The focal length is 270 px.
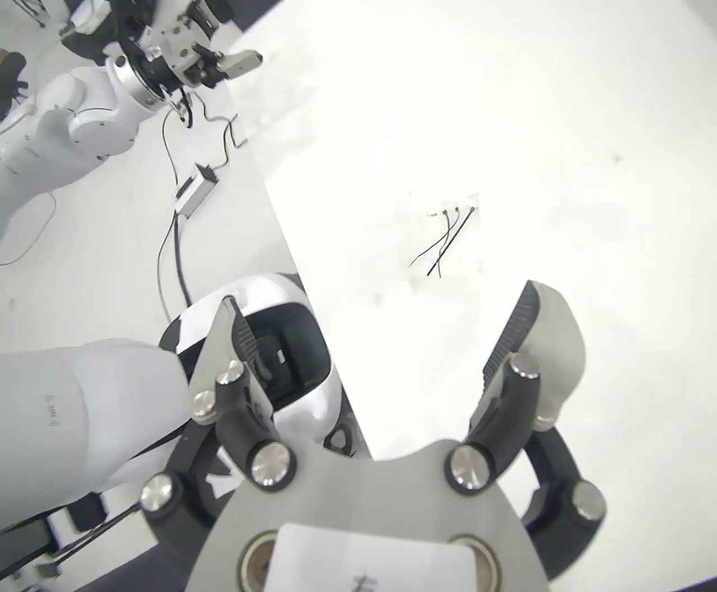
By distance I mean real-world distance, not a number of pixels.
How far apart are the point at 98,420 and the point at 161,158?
1696 millimetres

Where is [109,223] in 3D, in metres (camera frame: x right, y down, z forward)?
(-1.700, -0.362, 1.613)

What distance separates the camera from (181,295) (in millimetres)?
1372

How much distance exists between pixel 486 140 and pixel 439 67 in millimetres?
123

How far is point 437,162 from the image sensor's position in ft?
1.121

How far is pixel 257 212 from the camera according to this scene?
1.234 metres

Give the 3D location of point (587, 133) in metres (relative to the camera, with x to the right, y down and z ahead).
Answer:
(0.239, -0.161, 0.292)

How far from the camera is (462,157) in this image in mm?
332

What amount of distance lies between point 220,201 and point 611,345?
151.8 cm

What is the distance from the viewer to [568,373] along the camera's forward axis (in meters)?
0.082

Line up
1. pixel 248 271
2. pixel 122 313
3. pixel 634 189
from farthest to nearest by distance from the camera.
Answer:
pixel 122 313 → pixel 248 271 → pixel 634 189

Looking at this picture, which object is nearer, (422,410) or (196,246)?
(422,410)

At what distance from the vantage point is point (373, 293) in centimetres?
35.9

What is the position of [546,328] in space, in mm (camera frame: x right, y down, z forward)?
(58, 16, 89)

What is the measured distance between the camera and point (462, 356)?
1.052ft

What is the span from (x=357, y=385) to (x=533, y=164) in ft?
1.131

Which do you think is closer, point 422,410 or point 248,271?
point 422,410

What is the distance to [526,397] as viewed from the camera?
0.074m

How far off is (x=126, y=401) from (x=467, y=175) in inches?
22.62

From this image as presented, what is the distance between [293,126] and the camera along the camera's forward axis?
0.411 metres

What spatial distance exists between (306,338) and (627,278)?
72.3 centimetres

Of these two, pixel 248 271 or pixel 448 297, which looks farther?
pixel 248 271

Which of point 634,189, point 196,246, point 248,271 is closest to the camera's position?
point 634,189
